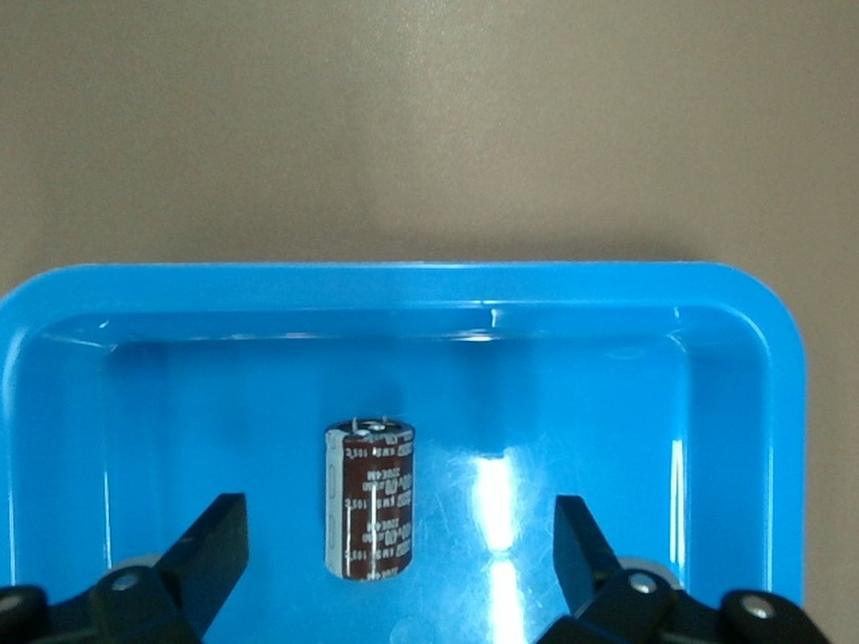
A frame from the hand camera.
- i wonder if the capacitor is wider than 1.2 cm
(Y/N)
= Y
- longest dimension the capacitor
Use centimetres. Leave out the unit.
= 5.1
